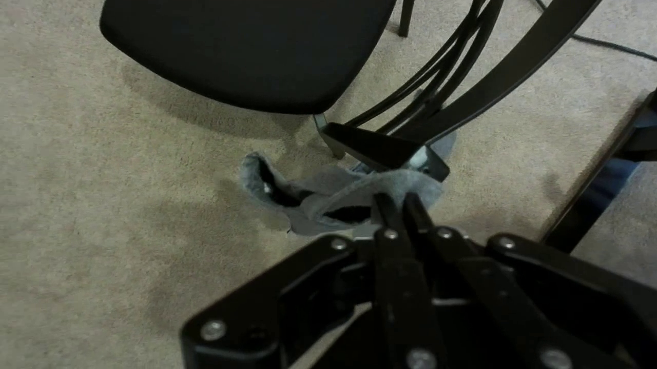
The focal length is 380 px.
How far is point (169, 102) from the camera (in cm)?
109.4
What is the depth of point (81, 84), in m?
1.09
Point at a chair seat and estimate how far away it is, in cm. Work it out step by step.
Position in the image: (270, 55)
Opposite edges: (130, 57), (368, 57)
Size in pixels = 368 - 130 = 238 px
Real size ≈ 40.1 cm
Distance = focal length * real size / size in pixels = 380 * 40.1 / 238 = 64.0 cm
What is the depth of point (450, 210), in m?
1.10
